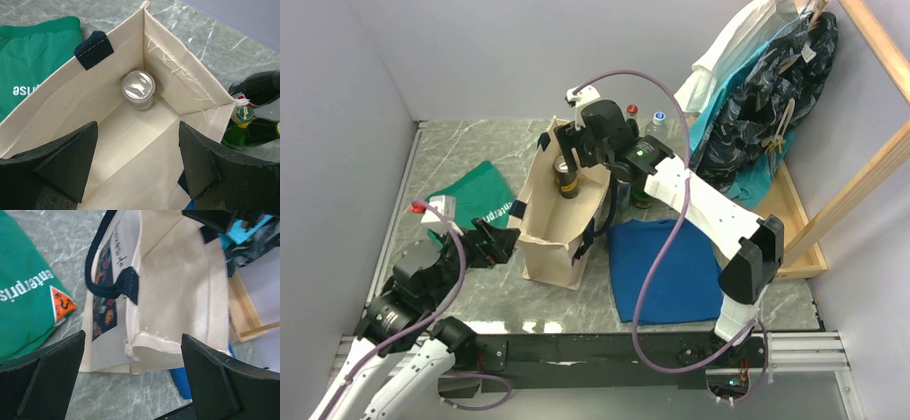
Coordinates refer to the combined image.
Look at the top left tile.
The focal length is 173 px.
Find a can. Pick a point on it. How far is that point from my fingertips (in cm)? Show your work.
Where the fingertips would meet: at (136, 125), depth ~ 14.9 cm
Can: at (138, 89), depth ~ 27.6 cm
Ahead = object depth - fingertip depth = 27.6 - 14.9 = 12.7 cm
Right of the fingertips ~ -0.3 cm
Down from the fingertips ~ -4.1 cm
Total distance = sqrt(ahead**2 + right**2 + down**2) = sqrt(12.7**2 + (-0.3)**2 + (-4.1)**2) = 13.3 cm
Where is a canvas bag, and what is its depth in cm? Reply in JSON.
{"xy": [52, 101], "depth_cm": 20.2}
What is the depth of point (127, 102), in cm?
41.8
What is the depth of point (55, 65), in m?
0.380
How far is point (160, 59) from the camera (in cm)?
22.4
